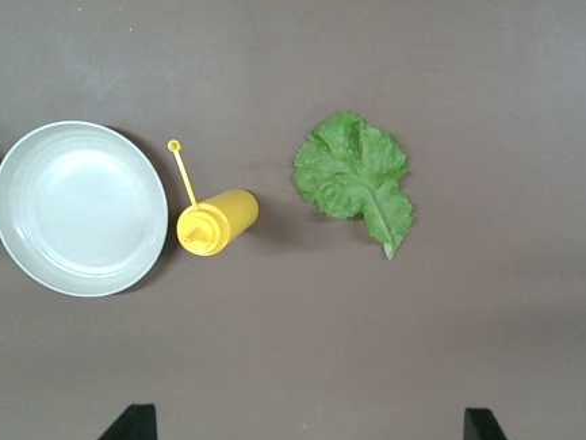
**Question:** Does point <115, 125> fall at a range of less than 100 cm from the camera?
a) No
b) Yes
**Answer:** b) Yes

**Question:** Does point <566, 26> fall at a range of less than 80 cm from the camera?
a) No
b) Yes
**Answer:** b) Yes

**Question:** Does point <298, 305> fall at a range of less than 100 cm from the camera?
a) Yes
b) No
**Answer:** a) Yes

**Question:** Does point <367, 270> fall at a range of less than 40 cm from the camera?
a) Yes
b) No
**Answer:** b) No

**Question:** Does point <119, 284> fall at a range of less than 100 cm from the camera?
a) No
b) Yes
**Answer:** b) Yes

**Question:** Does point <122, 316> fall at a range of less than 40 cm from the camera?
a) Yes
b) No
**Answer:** b) No

